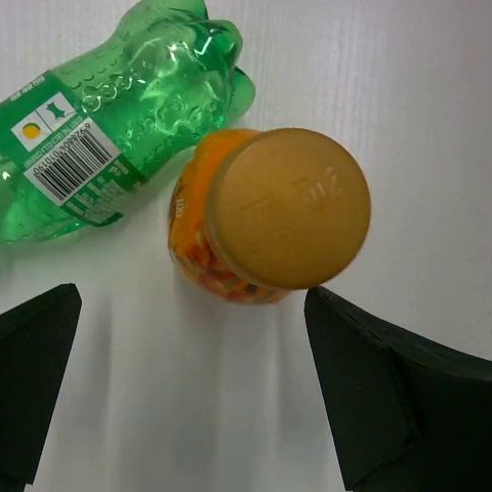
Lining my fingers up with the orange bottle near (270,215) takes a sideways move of 2.1cm right.
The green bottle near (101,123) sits 7.0cm from the gripper's fingertips.
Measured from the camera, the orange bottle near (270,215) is 9.1cm away.
